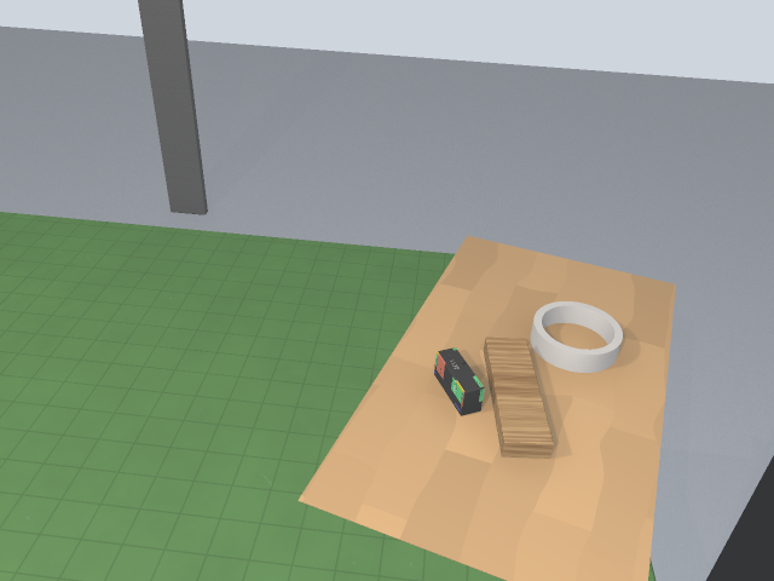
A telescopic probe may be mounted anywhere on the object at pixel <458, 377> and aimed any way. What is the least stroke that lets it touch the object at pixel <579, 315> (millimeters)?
97 millimeters
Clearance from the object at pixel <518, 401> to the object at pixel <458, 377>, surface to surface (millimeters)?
12 millimeters
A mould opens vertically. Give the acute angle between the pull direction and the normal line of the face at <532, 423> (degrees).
0 degrees
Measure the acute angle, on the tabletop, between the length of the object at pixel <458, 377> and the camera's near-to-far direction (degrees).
23 degrees
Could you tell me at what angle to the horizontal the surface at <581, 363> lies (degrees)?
90 degrees
